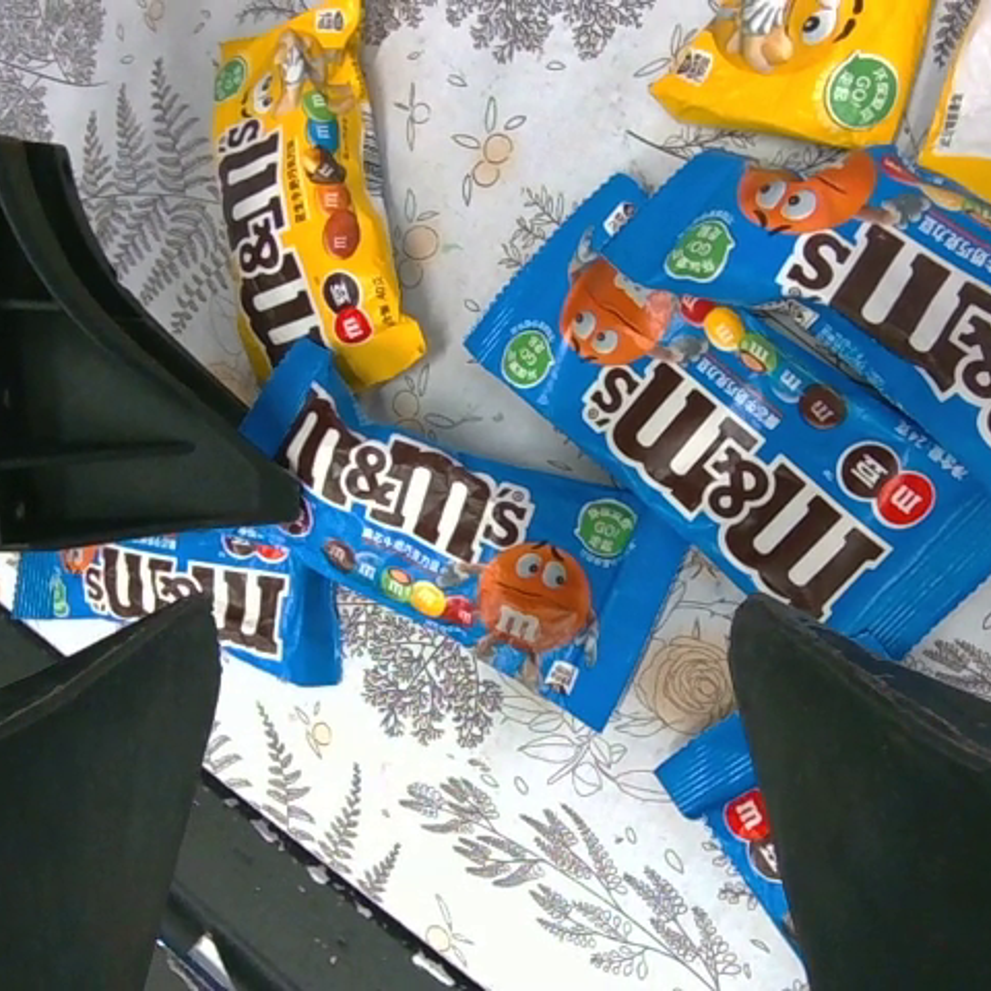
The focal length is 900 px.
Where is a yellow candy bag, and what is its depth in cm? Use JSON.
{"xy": [296, 143], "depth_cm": 26.5}
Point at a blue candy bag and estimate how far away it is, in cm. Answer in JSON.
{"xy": [515, 556], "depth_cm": 24.4}
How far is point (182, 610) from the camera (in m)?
0.134
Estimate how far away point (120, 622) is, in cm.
30.8
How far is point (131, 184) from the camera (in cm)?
33.8
